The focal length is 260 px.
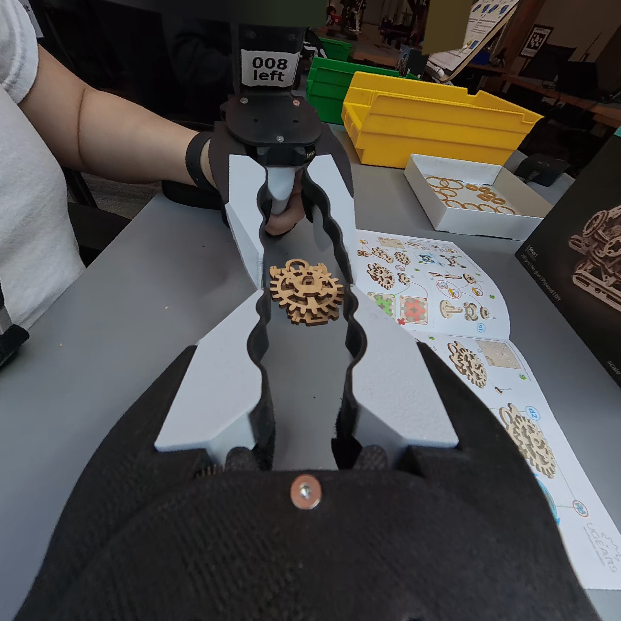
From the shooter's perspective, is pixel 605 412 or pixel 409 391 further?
pixel 605 412

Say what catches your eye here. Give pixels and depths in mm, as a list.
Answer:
- black box (578, 268): 253 mm
- yellow bin (437, 127): 428 mm

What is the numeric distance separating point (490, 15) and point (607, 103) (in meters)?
1.610

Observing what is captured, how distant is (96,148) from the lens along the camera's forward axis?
29.4 centimetres

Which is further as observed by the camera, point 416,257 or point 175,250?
point 416,257

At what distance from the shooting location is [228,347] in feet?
0.300

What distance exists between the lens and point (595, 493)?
0.159m

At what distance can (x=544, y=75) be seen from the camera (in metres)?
3.194

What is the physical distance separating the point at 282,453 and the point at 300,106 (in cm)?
25.2

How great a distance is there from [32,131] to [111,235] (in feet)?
0.742

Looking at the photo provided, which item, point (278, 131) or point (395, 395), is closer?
point (395, 395)

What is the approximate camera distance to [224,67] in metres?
0.737

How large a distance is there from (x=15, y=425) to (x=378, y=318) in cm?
20.8

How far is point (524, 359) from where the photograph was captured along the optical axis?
222mm

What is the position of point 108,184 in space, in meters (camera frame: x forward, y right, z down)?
(1.677, -1.300, -0.811)

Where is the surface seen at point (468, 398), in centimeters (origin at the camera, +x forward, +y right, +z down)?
(7.3, 4.4, 2.5)

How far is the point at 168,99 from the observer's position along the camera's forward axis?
992 mm

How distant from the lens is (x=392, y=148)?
1.480ft
